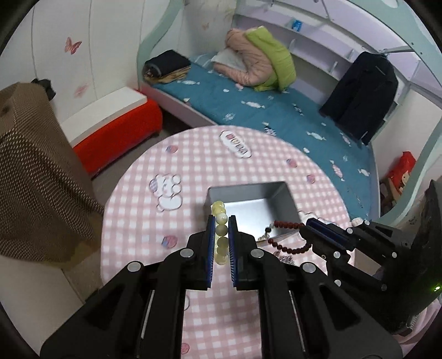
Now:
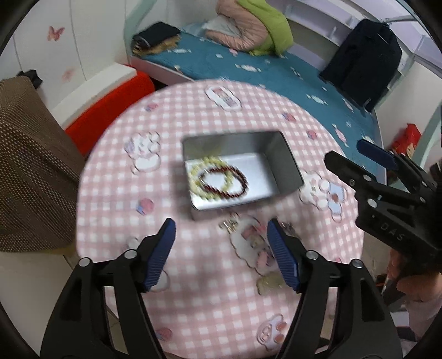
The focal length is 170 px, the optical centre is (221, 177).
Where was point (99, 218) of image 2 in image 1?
[125, 248]
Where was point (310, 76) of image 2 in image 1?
[310, 111]
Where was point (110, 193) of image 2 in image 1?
[136, 227]
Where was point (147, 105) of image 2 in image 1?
[167, 146]
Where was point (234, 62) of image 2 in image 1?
[240, 98]
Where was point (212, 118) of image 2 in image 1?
[226, 164]
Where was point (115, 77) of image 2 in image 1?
[126, 102]
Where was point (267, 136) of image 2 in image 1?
[273, 185]
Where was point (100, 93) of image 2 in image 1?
[110, 116]
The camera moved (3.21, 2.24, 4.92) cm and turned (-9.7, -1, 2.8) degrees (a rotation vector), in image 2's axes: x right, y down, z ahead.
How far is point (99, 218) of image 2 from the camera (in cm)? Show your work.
Same point in image 1: (125, 248)
Lens distortion: too large to triangulate
Depth by eye ≈ 19.8 cm
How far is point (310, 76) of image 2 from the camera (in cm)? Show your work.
Same point in image 1: (310, 111)
Lens distortion: too large to triangulate
Depth by eye ≈ 108.5 cm
